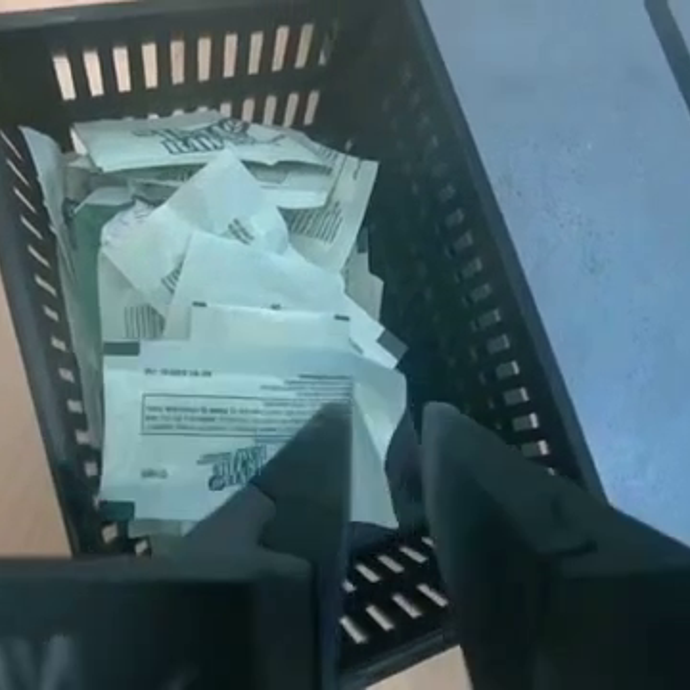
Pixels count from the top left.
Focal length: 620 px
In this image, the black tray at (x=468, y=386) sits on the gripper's right.
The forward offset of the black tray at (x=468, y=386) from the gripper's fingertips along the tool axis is 56 mm.
